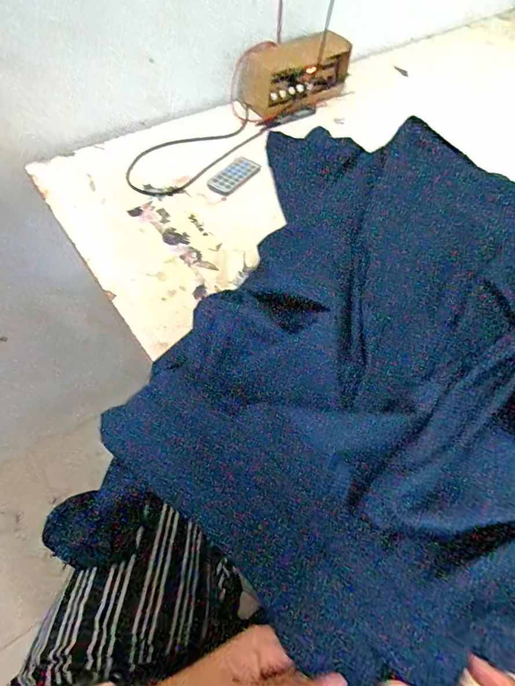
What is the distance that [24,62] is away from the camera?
1.434 feet

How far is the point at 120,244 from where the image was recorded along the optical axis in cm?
51.9

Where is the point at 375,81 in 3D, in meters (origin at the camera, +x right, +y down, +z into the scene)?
(0.222, -0.493, 0.771)

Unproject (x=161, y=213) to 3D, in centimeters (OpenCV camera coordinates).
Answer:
(-13.0, -17.4, 55.0)

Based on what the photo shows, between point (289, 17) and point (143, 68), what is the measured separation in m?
0.27

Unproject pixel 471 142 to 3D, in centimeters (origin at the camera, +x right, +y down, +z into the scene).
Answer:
(38.9, -36.6, 74.2)

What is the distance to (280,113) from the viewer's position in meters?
0.68

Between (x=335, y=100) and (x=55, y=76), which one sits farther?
(x=335, y=100)

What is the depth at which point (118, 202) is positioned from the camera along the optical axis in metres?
0.56

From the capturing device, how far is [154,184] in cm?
58.4

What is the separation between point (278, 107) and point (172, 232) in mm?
324

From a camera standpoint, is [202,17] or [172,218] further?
[202,17]

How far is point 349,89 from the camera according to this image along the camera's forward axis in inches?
29.06

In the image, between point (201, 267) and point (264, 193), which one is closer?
point (201, 267)

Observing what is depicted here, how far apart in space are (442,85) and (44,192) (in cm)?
75.6

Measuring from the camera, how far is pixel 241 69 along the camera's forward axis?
66.9cm

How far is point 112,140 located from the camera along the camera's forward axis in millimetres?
609

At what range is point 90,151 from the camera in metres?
0.60

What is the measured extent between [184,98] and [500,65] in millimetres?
670

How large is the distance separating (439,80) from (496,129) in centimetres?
15.5

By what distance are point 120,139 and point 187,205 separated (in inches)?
6.76

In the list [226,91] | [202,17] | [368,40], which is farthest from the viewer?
[368,40]

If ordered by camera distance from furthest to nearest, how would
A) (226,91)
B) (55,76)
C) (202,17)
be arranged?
(226,91), (202,17), (55,76)
